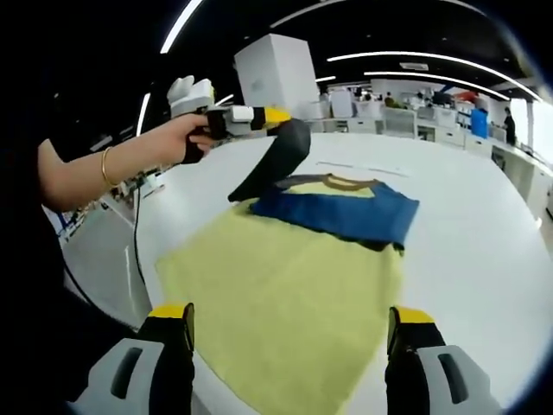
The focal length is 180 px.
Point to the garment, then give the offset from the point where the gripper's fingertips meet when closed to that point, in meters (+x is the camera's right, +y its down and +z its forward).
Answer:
(294,295), offset (-0.003, 0.025, 0.067)

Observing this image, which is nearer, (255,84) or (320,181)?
(320,181)

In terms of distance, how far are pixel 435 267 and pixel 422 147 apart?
2.368 ft

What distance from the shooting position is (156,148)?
0.174 m

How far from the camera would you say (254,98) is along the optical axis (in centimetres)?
269.3

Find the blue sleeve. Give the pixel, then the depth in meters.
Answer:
(346, 212), 0.302 meters

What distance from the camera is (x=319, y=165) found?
548 mm

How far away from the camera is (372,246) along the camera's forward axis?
0.227 metres

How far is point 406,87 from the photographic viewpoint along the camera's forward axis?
4039mm

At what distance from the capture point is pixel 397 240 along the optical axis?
21.2 centimetres

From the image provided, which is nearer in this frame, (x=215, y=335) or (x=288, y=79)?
(x=215, y=335)

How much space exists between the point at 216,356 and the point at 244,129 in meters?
0.283

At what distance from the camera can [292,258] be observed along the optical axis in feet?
0.797

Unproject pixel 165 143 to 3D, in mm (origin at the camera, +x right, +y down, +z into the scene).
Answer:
(-155, -101, 180)

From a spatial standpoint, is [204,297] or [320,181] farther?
[320,181]

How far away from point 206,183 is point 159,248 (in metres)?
0.382

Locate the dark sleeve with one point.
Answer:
(276,164)

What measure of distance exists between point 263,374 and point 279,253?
16.3cm

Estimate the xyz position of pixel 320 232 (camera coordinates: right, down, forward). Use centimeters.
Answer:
(5.2, 1.4, 27.8)

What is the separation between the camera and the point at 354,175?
1.437ft
